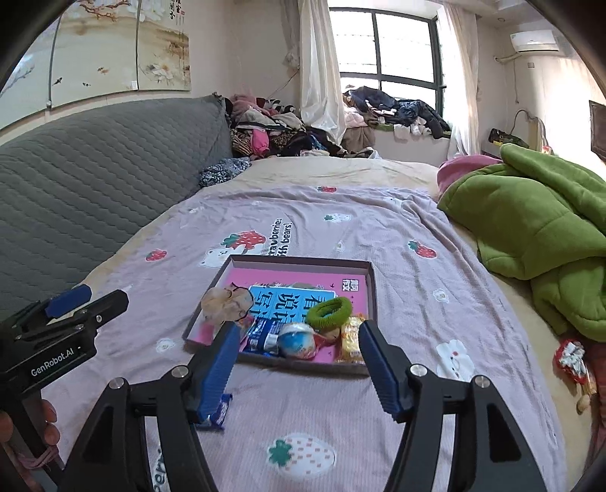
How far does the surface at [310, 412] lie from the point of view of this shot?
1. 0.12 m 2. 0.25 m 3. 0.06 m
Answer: 2. 0.25 m
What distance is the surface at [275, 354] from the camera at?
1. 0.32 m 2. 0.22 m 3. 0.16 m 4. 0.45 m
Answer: 1. 0.32 m
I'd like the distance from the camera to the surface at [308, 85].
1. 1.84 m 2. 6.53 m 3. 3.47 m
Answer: 1. 1.84 m
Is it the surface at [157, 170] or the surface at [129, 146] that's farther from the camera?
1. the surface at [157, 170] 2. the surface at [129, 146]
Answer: 1. the surface at [157, 170]
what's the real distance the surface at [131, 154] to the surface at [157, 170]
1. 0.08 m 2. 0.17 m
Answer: 2. 0.17 m
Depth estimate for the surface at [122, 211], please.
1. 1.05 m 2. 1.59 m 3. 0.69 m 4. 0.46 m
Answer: 3. 0.69 m
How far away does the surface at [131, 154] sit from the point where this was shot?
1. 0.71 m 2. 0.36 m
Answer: 1. 0.71 m
